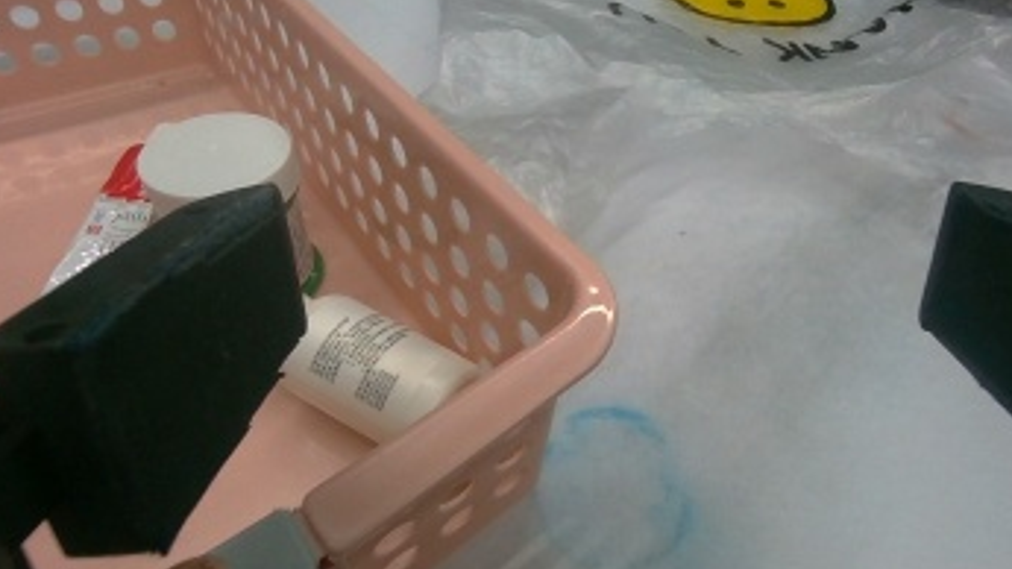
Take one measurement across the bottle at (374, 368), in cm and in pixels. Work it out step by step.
Physical span ~ 2.9 cm
Endpoints: (345, 423), (398, 325)
Apparent span = sqrt((398 - 345)**2 + (423 - 325)**2) = 111 px
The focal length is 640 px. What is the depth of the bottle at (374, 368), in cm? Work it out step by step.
Depth = focal length * physical span / apparent span = 640 * 2.9 / 111 = 16.7 cm
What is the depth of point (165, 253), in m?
0.065
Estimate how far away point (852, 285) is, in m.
0.245
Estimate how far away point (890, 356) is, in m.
0.223
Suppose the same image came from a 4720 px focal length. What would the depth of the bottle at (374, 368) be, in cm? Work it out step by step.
Depth = focal length * physical span / apparent span = 4720 * 2.9 / 111 = 123.3 cm
